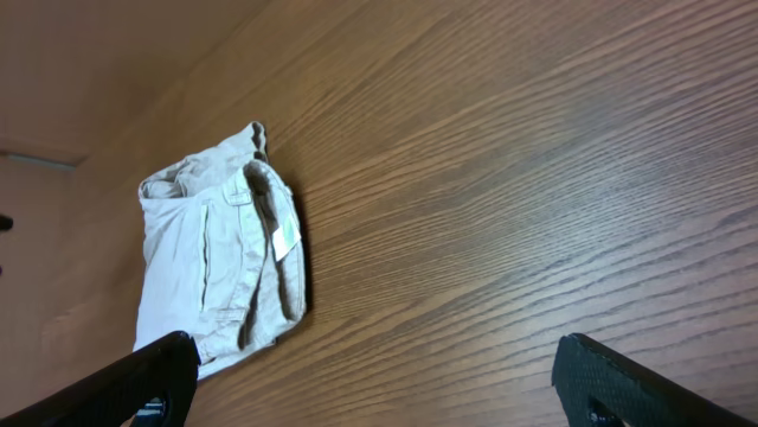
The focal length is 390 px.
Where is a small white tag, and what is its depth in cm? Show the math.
Location: (286, 236)
Edges: (273, 249), (297, 225)
Size in the image = sqrt((297 - 273)^2 + (249 - 225)^2) = 34 px
Real size: about 4.1 cm
Distance from the camera = focal length * real size / size in the image = 390 * 4.1 / 34 = 47.0 cm
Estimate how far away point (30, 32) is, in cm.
60.6
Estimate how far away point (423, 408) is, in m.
0.325
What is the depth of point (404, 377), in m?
0.341
